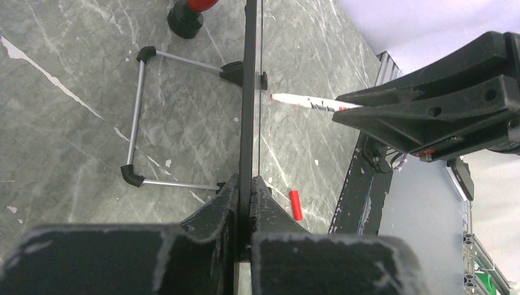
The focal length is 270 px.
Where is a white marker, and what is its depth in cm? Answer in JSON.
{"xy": [314, 102], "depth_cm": 23.2}
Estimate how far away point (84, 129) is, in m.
0.241
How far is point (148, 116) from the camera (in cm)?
28.0
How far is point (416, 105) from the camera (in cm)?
20.1
